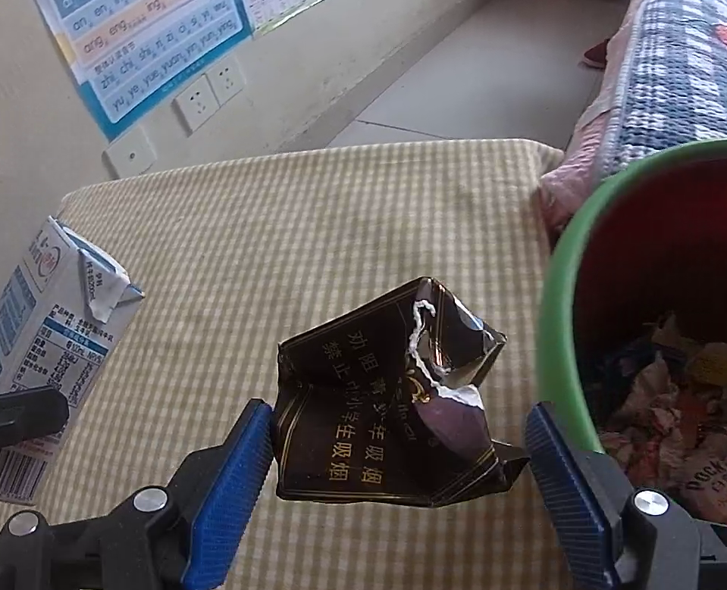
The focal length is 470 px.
(1) What distance separates the spot at (687, 371) from the camera in cm?
Solution: 31.3 cm
(2) What distance separates the spot at (484, 67) from the camera in cm?
Solution: 135.1 cm
(3) What distance separates the crumpled dark brown cigarette pack located at (390, 411) from the camera in cm?
Solution: 10.7 cm
(4) What distance separates the spot at (249, 345) from the camera in cm?
Solution: 32.0 cm
(5) What distance separates the spot at (609, 110) from the camera in cm?
Solution: 35.4 cm
(6) What distance separates the spot at (669, 403) from the camera in cm?
Solution: 22.3 cm
(7) What distance is the spot at (277, 115) from the camera at in cm?
Solution: 104.0 cm
(8) Need depth of the spot at (469, 164) from the camera. (in cm)
Solution: 38.6 cm
